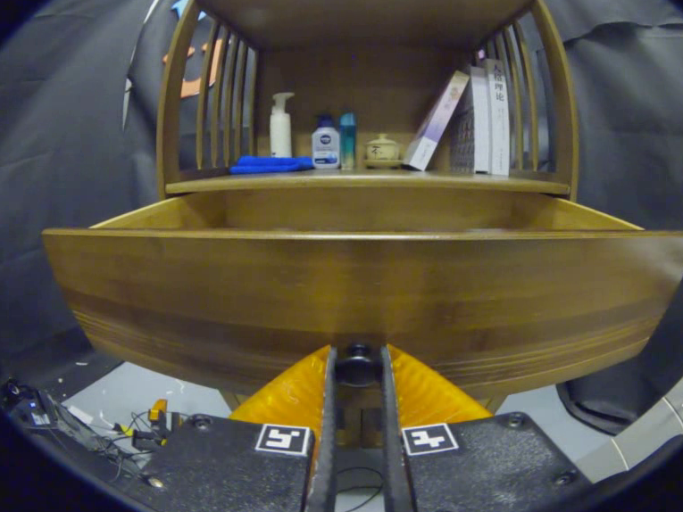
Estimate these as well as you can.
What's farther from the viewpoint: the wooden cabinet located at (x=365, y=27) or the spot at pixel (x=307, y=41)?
the spot at pixel (x=307, y=41)
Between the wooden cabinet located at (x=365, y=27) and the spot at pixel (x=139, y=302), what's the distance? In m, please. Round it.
0.68 meters
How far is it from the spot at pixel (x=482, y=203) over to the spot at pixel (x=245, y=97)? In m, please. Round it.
0.60 meters
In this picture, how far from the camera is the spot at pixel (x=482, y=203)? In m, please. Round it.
0.39 meters
